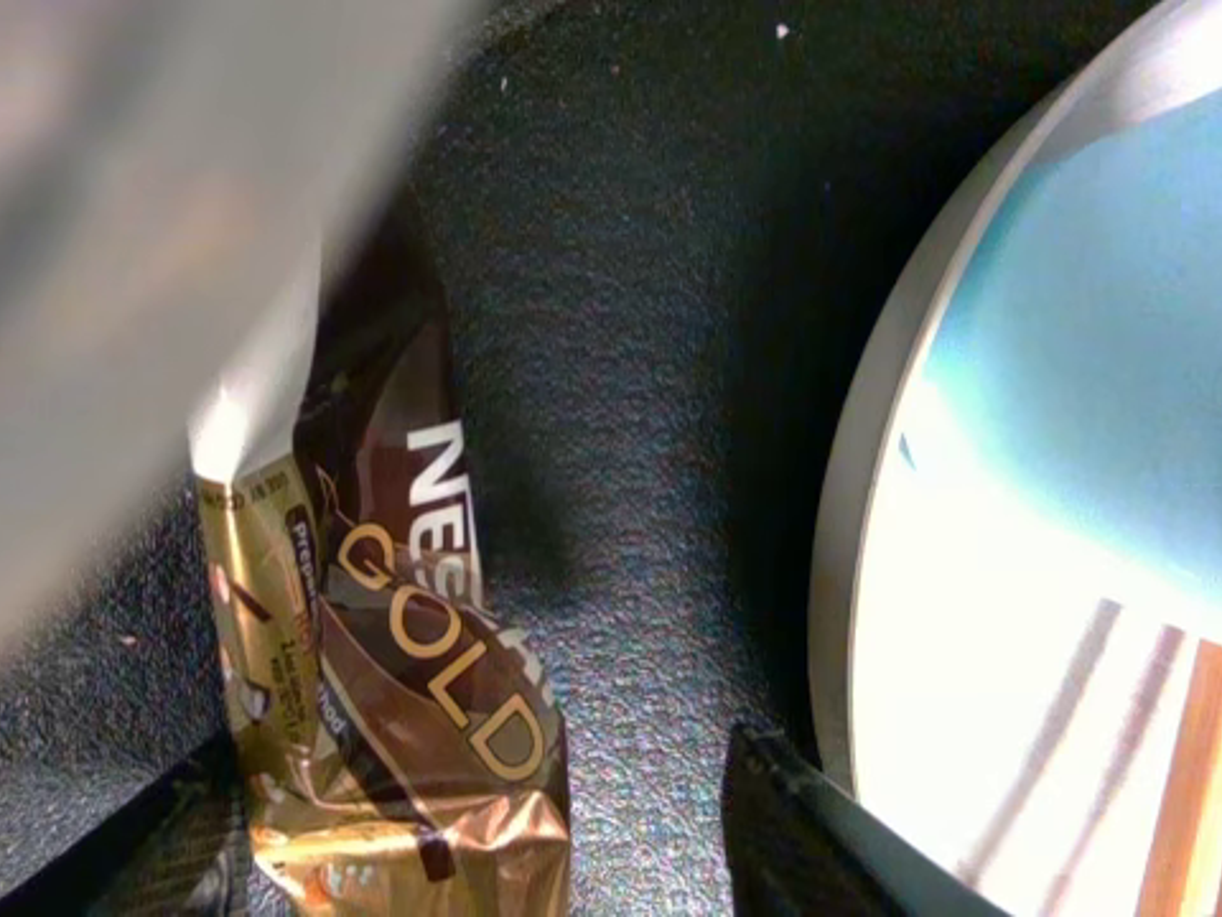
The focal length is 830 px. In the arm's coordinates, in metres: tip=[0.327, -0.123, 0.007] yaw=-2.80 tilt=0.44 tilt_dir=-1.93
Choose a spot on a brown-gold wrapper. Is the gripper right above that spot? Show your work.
Brown-gold wrapper: pixel (400, 666)
Spot straight below the gripper: (449, 699)
Offset right in the picture ~ -0.010 m
Offset up in the picture ~ 0.015 m
Picture right, in the arm's axes = (cos(yaw), sin(yaw)) = (cos(-2.80), sin(-2.80)) = (-0.942, -0.335)
Picture up, in the arm's axes = (-sin(yaw), cos(yaw)) = (0.335, -0.942)
Move = offset right * picture right + offset up * picture up = -0.010 * (-0.942, -0.335) + 0.015 * (0.335, -0.942) = (0.014, -0.011) m
New position = tip + move = (0.327, -0.123) + (0.014, -0.011) = (0.341, -0.134) m
Distance to move = sqrt(0.014**2 + (-0.011)**2) = 0.018 m
Lined up (within 0.02 m)? 0.018 < 0.02, so yes
